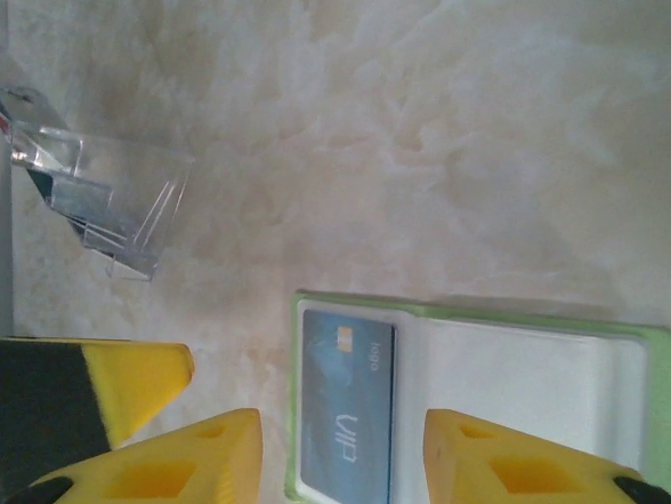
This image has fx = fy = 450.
camera range to point (544, 282) (centimeters): 15.1
depth of the holder located at (659, 378) (centimeters): 13.0
depth of point (361, 378) (centimeters): 19.1
point (370, 48) depth value (centimeters): 19.9
